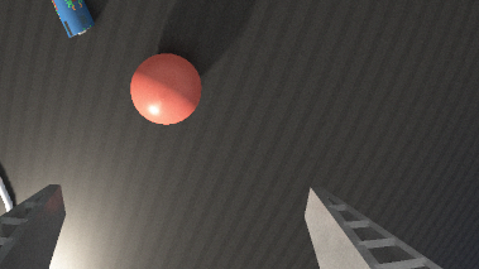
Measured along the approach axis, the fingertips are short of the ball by 9 cm.
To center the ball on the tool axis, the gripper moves 1 cm left and 1 cm up.
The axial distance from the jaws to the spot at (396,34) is 13 cm.
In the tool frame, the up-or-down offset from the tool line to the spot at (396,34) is 4 cm up.
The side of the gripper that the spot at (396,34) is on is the right.
